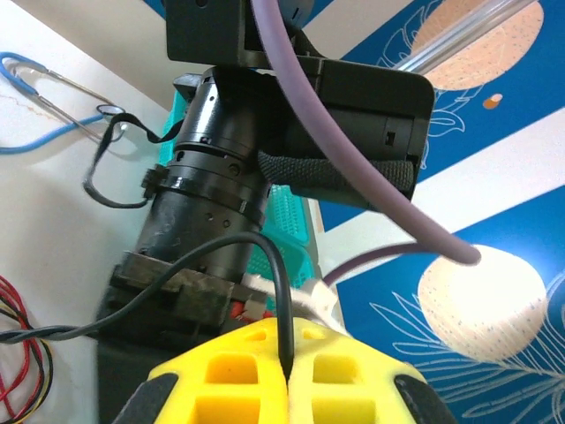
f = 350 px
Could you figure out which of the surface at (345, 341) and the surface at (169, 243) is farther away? The surface at (169, 243).
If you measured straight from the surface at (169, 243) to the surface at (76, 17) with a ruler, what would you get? Approximately 27.2 inches.
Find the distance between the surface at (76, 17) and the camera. Approximately 25.0 inches.
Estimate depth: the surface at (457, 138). Approximately 25.5 inches.
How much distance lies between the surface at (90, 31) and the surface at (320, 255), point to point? Approximately 25.0 inches.
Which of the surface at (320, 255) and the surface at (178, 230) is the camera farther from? The surface at (320, 255).
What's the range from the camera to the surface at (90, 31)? Approximately 25.8 inches.
